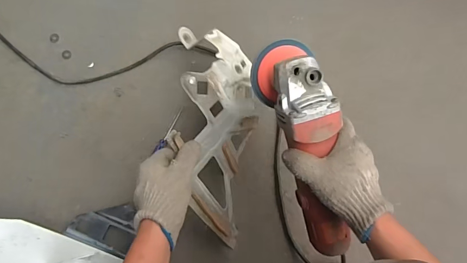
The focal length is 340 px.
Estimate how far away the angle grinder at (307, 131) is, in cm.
42.6
